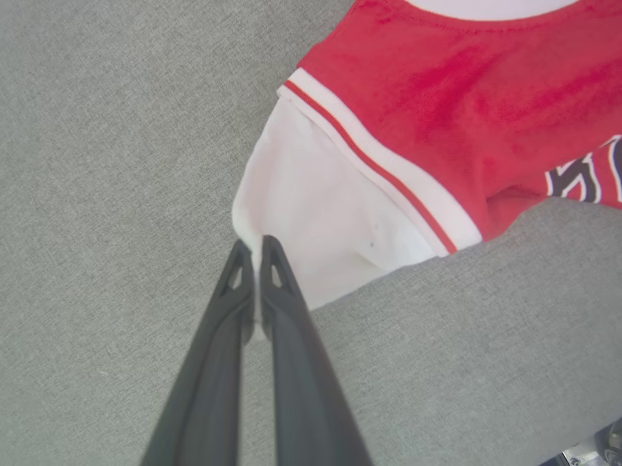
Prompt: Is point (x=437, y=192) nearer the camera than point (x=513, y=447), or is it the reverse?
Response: point (x=437, y=192)

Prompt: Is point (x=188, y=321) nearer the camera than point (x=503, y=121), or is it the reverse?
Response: point (x=503, y=121)

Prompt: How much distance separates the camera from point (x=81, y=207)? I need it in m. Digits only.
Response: 0.191

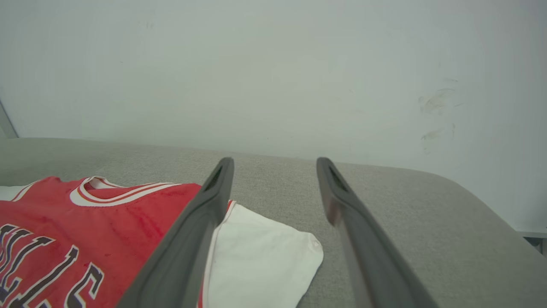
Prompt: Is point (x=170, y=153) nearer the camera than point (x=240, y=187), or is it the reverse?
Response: point (x=240, y=187)

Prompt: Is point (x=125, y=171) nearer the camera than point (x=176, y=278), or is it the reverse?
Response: point (x=176, y=278)

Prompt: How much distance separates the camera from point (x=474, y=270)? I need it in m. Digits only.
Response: 0.218

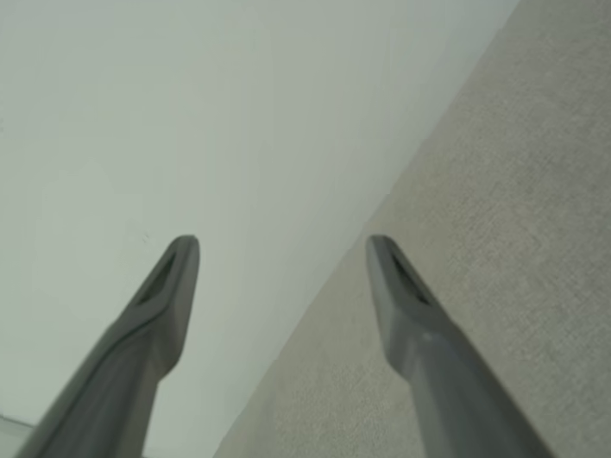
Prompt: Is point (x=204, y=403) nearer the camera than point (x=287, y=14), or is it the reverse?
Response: point (x=287, y=14)

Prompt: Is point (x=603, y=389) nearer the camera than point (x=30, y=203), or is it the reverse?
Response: point (x=603, y=389)

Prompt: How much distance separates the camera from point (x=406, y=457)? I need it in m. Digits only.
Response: 0.258

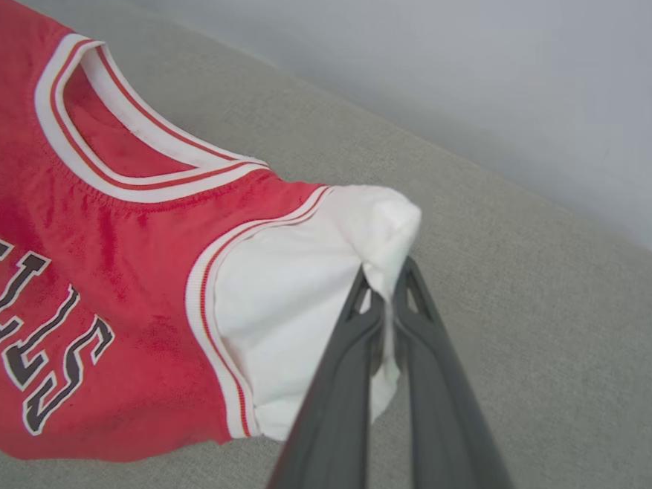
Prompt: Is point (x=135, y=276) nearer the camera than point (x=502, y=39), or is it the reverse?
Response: point (x=135, y=276)

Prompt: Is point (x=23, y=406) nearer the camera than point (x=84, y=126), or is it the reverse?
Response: point (x=23, y=406)

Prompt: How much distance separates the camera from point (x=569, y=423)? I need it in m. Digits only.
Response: 0.261

